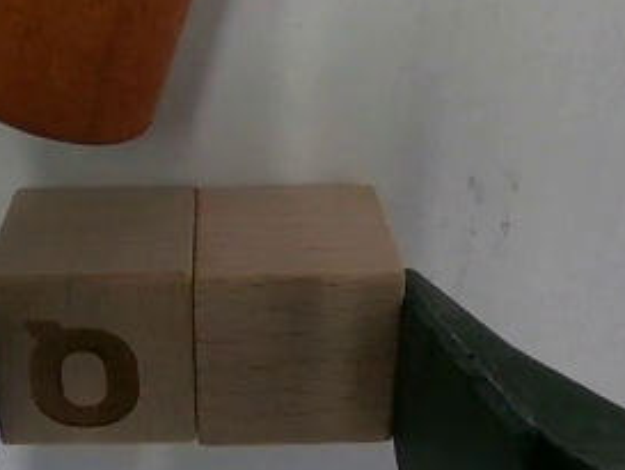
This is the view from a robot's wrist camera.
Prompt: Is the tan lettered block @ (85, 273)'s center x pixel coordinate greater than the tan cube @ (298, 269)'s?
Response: no

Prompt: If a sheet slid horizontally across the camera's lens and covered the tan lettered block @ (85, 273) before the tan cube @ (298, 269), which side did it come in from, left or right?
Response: left

